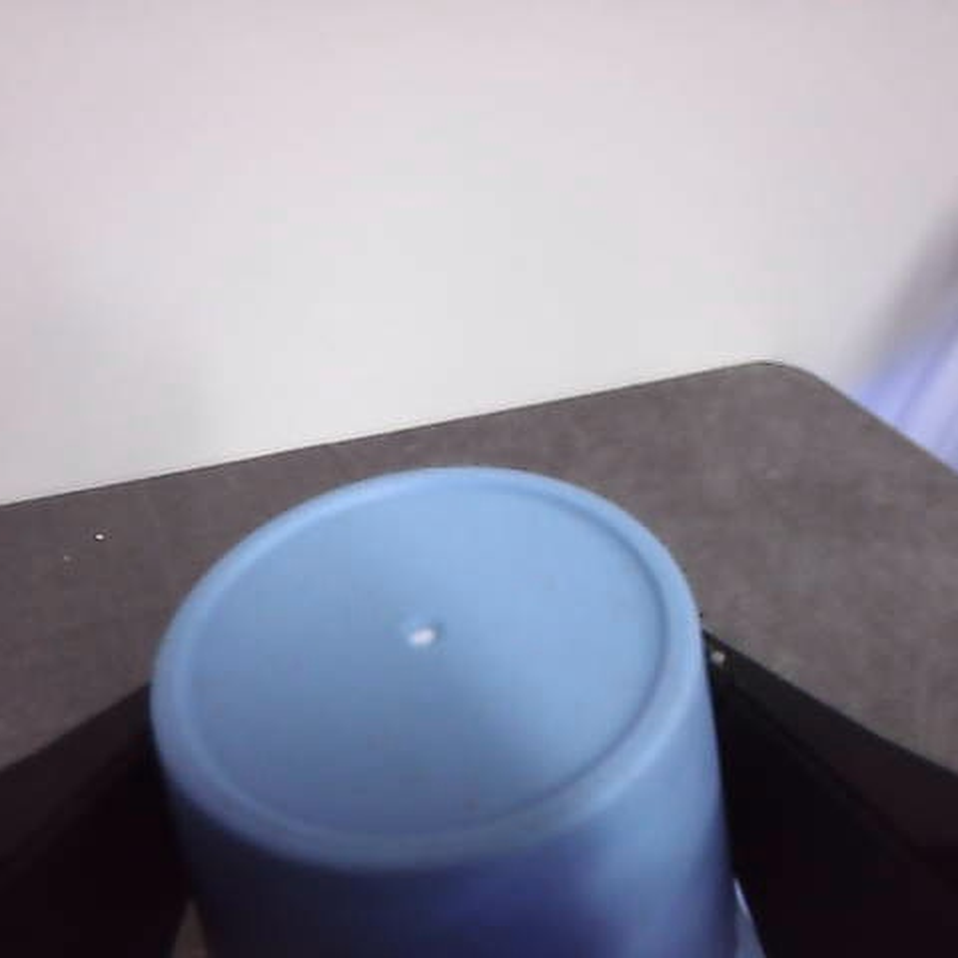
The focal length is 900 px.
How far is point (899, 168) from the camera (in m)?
0.896
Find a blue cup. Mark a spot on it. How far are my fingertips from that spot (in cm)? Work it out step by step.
Where the fingertips would meet: at (461, 663), depth ≈ 13.3 cm
Blue cup: at (432, 699), depth ≈ 8.7 cm
Forward = object depth - fingertip depth = 8.7 - 13.3 = -4.6 cm
Right of the fingertips ≈ -0.3 cm
Down from the fingertips ≈ -0.6 cm
Total distance = √(forward² + right² + down²) = √((-4.6)² + (-0.3)² + (-0.6)²) = 4.6 cm
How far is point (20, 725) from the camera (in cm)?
53.8
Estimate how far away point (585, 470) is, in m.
0.804
